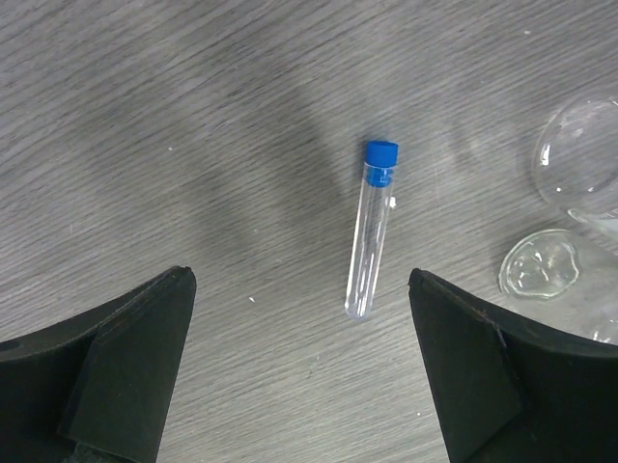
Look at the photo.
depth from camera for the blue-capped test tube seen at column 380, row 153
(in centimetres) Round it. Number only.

15

